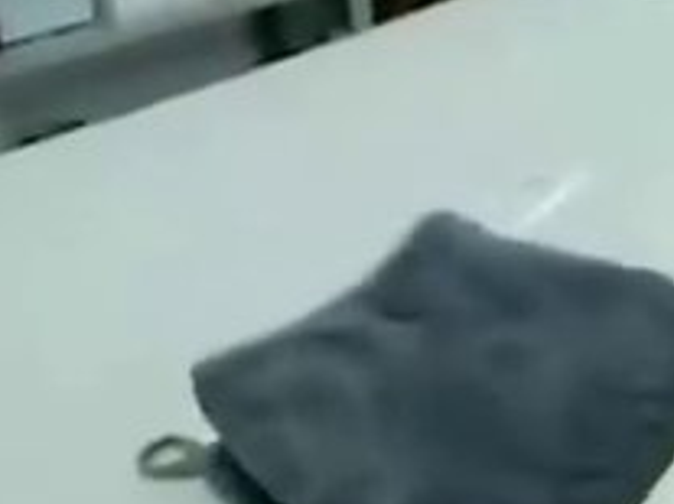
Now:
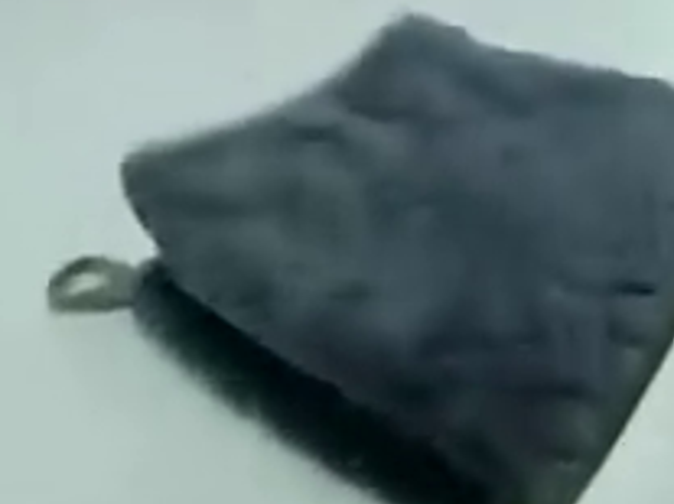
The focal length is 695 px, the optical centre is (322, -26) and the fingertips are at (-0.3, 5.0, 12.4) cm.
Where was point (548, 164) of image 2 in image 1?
[536, 358]
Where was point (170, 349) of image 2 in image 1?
out of view
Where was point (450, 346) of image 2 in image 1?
out of view
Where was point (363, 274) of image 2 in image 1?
[370, 464]
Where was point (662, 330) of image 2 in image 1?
out of view
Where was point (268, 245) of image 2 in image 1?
[298, 439]
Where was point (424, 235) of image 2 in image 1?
[422, 429]
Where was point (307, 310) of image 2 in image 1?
[326, 494]
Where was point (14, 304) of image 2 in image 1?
[108, 473]
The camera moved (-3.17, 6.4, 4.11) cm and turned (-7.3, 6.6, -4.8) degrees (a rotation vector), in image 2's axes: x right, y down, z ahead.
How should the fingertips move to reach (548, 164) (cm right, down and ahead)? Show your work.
Match in image 1: (536, 358)
Lens distortion: too large to triangulate
Depth by eye ≈ 22.3 cm
Right of the camera ≈ 7.7 cm
Down from the camera ≈ 6.5 cm
Offset = (right, down, depth) − fingertips = (7.7, 6.5, 22.3) − (-0.3, 5.0, 12.4) = (8.0, 1.5, 9.9) cm
Would the fingertips close on that exact spot? no
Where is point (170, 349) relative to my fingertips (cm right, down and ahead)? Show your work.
Match in image 1: out of view, so can't triangulate
Depth by eye ≈ 20.4 cm
Right of the camera ≈ -5.1 cm
Down from the camera ≈ 12.6 cm
Offset = (right, down, depth) − fingertips = (-5.1, 12.6, 20.4) − (-0.3, 5.0, 12.4) = (-4.8, 7.6, 8.0) cm
Would the fingertips close on that exact spot? no
